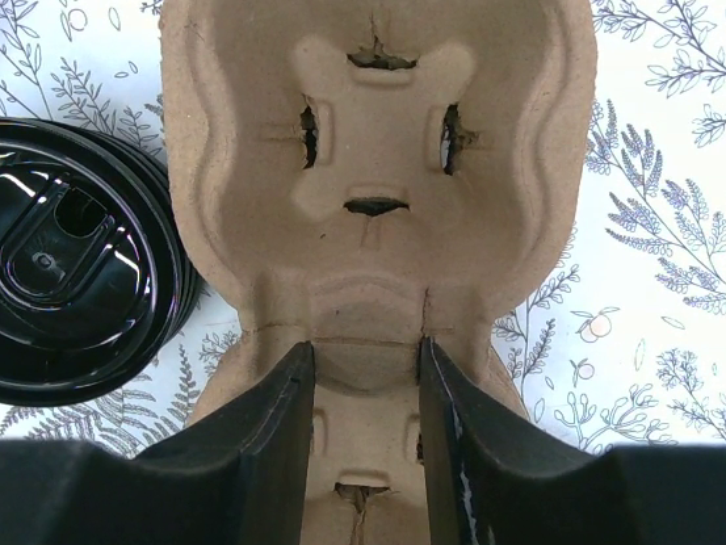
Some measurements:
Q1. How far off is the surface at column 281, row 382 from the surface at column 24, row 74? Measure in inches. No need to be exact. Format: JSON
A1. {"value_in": 7}

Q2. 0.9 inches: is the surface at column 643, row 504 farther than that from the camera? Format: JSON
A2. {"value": true}

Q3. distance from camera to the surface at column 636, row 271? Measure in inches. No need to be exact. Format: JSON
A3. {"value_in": 8}

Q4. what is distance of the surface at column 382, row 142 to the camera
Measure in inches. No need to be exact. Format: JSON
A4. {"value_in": 7}

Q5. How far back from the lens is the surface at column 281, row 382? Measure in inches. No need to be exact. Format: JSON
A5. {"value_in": 4}

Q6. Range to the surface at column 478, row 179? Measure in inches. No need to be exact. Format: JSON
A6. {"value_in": 6}

